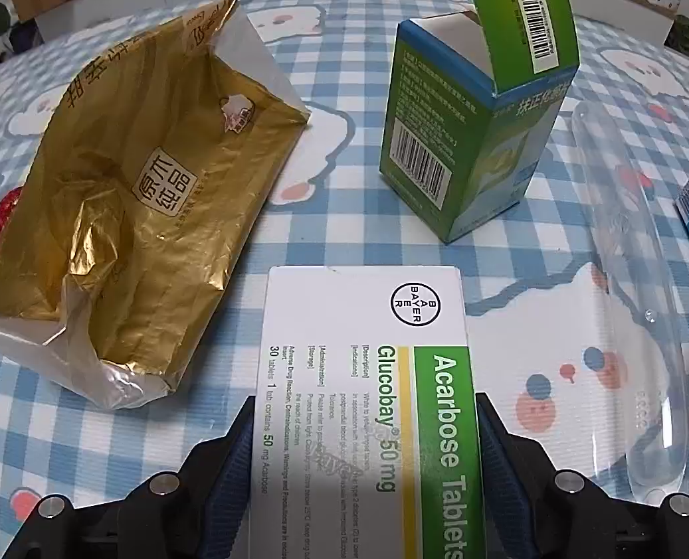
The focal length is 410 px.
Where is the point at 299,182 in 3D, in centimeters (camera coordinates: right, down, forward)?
(-2.0, -4.4, 17.9)

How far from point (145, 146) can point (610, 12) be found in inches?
58.44

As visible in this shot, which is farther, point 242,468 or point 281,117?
point 281,117

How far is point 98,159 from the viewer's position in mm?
115

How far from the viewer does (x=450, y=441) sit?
0.321ft

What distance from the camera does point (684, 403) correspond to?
119 millimetres

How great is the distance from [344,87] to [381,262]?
12.4 centimetres

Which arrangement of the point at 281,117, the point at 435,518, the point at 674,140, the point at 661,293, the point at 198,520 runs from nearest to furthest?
the point at 198,520
the point at 435,518
the point at 661,293
the point at 281,117
the point at 674,140

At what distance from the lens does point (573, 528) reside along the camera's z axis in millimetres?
56

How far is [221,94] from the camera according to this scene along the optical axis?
16.4 cm

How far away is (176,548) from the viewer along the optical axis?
0.192 feet

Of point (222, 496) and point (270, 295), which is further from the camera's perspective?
point (270, 295)

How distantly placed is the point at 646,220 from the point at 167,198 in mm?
226

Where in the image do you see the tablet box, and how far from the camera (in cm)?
[369, 441], 9.8 cm

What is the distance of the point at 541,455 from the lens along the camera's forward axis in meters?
0.079

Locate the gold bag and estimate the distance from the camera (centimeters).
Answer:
(136, 217), 13.7 centimeters

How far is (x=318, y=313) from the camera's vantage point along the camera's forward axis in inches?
4.69

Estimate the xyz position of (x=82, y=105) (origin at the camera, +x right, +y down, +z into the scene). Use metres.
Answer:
(-0.082, -0.055, 0.100)

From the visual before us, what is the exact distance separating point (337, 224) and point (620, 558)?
0.488 feet

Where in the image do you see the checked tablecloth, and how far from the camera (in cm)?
[36, 449], 11.7 cm
